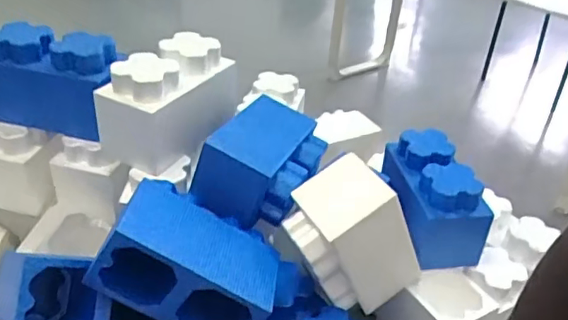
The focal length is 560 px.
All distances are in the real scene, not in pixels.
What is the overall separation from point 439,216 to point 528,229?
1.092ft

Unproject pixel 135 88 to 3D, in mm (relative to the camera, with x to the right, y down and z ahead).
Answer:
(-289, -140, 1087)

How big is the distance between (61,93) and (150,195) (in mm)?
378

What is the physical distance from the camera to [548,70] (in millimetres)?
2298

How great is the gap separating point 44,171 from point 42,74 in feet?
0.763

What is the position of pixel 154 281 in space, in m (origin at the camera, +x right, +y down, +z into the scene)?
(-0.222, 0.207, 0.954)

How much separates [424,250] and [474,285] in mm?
138

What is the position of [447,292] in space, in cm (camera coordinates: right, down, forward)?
(34.8, 28.2, 118.7)

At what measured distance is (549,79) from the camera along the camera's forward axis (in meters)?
2.327

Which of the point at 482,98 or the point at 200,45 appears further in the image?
the point at 482,98

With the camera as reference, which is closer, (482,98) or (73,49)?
(73,49)

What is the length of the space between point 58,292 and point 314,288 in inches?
20.76

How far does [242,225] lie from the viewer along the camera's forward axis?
3.735ft

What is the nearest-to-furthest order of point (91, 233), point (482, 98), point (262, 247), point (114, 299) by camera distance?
point (114, 299), point (262, 247), point (91, 233), point (482, 98)

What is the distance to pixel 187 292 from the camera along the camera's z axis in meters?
0.964

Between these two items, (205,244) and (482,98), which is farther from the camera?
(482,98)

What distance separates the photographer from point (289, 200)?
43.90 inches

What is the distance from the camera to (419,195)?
47.79 inches

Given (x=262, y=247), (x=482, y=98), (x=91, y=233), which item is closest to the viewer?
(x=262, y=247)

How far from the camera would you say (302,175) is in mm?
1150

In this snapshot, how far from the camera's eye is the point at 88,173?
4.096ft

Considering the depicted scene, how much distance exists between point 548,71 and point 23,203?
202.5 cm

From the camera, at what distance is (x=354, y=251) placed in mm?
1057
